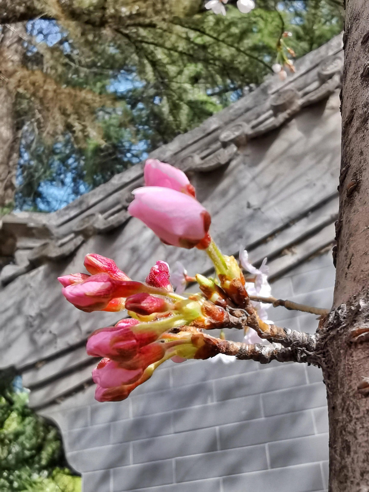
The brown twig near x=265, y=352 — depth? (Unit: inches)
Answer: 8.4
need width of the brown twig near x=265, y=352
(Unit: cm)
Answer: 0.5
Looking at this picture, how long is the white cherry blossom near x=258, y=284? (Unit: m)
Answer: 0.035
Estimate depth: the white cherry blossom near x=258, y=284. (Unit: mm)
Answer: 300
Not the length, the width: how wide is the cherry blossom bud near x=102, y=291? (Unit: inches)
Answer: 0.4
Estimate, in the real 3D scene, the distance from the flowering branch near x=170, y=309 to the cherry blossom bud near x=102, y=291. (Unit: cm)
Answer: 2.0
